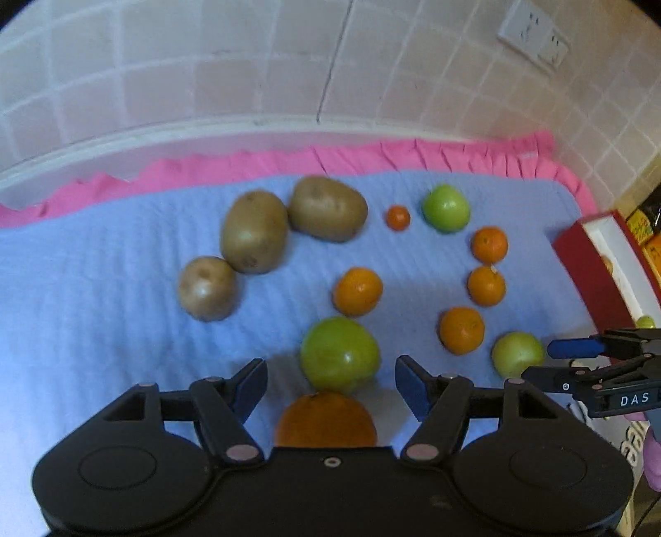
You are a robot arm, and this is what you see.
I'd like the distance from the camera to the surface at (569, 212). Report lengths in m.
0.44 m
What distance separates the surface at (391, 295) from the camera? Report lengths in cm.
26 cm
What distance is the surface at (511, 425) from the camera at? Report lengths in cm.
6 cm
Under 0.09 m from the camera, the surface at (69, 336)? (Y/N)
N
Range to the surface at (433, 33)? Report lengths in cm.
25 cm
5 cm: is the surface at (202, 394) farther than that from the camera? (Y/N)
Y
